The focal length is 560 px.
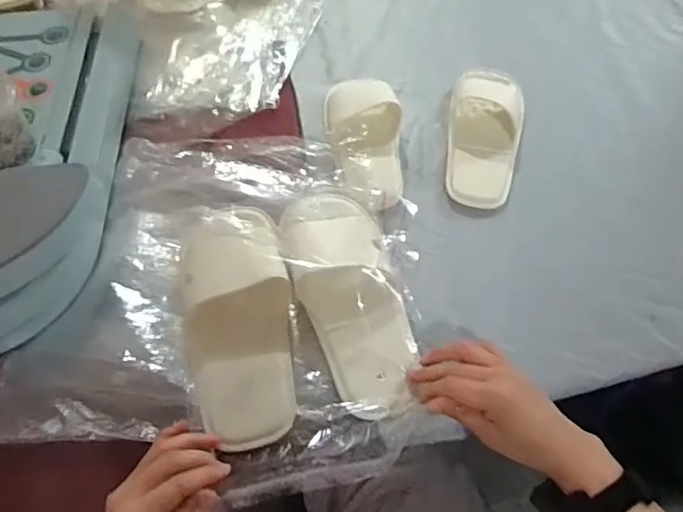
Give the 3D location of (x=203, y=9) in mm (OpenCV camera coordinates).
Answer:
(-209, -373, 852)

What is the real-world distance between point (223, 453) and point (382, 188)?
0.35m

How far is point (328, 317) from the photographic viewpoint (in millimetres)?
589

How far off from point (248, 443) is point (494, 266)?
323 millimetres

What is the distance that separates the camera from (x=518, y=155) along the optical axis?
2.369 feet

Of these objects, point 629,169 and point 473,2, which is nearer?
point 629,169

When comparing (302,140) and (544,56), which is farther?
(544,56)

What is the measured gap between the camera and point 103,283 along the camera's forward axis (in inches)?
24.83

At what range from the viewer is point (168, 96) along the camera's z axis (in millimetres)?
783

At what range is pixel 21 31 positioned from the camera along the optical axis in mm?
781

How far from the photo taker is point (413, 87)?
0.81 meters

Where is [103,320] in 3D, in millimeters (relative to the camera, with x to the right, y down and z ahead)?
(-257, 69, 609)

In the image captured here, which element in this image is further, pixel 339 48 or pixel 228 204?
pixel 339 48

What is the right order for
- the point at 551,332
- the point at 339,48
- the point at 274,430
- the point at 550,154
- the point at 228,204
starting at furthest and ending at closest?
1. the point at 339,48
2. the point at 550,154
3. the point at 228,204
4. the point at 551,332
5. the point at 274,430

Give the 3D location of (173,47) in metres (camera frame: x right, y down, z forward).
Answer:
(-0.245, -0.305, 0.823)

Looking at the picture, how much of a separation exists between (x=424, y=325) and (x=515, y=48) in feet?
1.72

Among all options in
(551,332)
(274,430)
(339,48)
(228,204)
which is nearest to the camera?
(274,430)

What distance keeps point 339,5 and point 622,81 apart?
448mm

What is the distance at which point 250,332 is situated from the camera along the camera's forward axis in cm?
56.8

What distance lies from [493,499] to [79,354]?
2.535ft

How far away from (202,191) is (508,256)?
0.38 metres

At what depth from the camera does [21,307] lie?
57.9cm

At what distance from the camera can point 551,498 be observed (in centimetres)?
50.9
